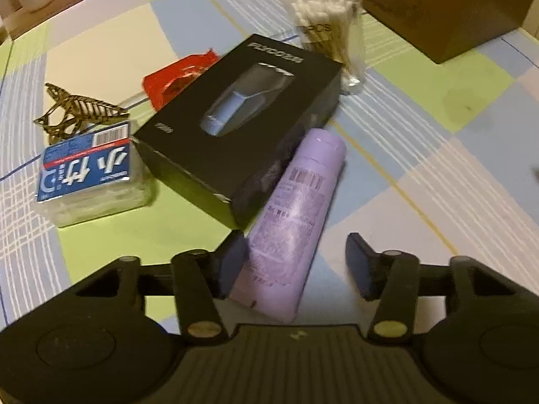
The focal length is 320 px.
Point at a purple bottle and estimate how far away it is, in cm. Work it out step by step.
Pixel: (283, 235)
Edges: (261, 213), (321, 231)
Apparent size = √((321 - 261)² + (231 - 213)²) = 63 px
Physical size ≈ 3.4 cm
Distance = focal length × physical size / apparent size = 320 × 3.4 / 63 = 17.3 cm
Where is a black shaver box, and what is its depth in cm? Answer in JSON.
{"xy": [222, 143], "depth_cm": 16.7}
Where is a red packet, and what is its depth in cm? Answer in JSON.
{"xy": [166, 83], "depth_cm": 23.0}
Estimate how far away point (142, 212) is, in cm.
18.9
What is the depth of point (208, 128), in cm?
17.3
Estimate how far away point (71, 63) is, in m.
0.270
